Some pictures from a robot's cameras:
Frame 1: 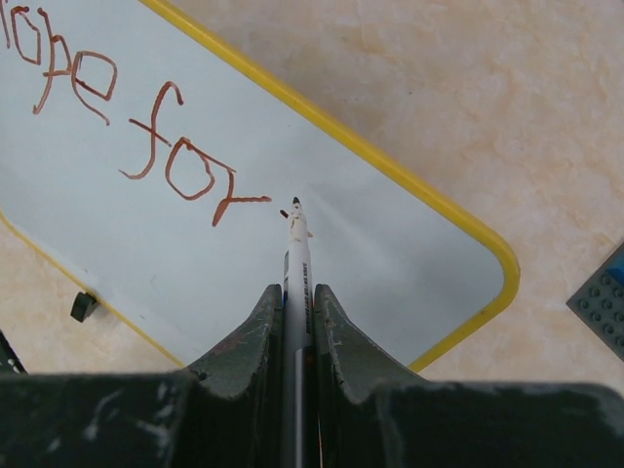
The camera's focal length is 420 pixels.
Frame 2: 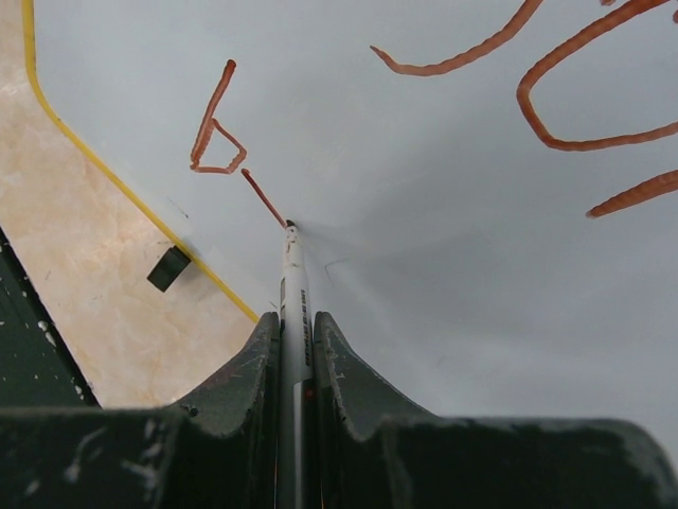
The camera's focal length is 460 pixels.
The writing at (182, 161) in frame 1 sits 24 cm from the camera.
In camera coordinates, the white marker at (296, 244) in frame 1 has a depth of 16 cm.
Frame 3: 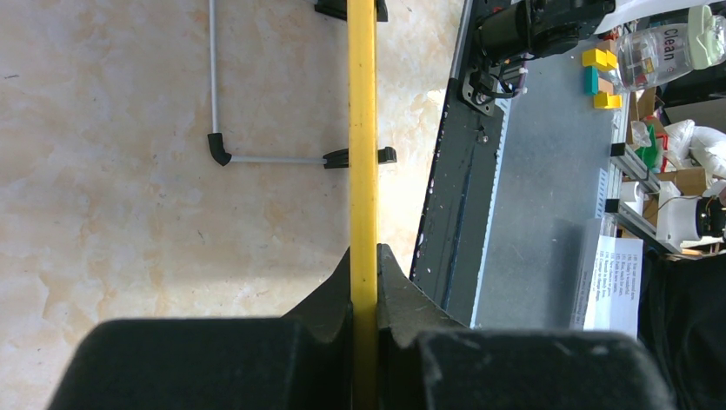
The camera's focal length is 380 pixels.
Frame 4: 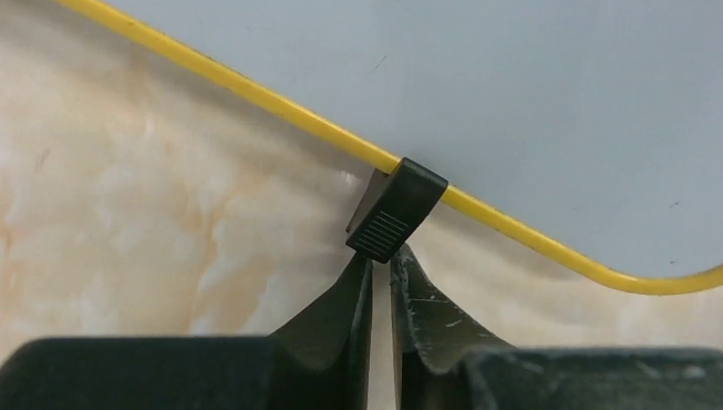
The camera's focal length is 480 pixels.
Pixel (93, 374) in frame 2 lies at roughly 28 cm from the camera.
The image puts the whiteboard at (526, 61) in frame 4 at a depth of 12 cm.
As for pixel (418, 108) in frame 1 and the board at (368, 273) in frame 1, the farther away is pixel (418, 108) in frame 1.
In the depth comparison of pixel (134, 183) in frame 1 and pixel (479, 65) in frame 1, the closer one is pixel (134, 183) in frame 1.
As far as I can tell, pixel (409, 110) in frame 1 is 42 cm from the camera.
